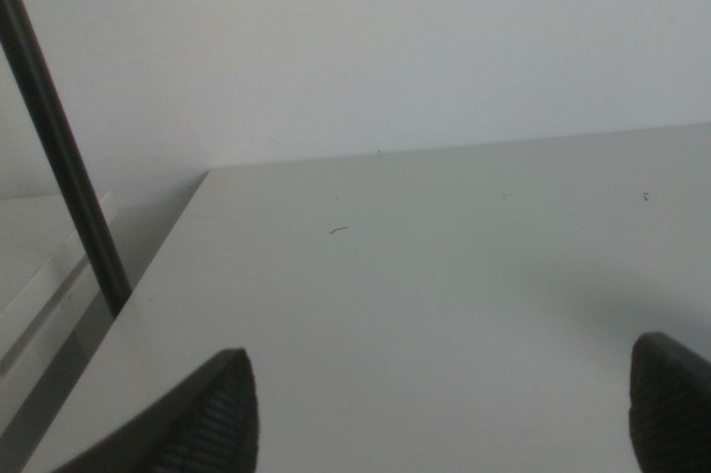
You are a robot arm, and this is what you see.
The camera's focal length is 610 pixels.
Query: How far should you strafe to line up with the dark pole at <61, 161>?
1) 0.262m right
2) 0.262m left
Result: 2
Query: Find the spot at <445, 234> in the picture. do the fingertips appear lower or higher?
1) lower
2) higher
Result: 1
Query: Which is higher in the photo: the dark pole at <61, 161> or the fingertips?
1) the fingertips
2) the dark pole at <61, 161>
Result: 2
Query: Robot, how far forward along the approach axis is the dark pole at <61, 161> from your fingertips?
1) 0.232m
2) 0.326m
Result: 2
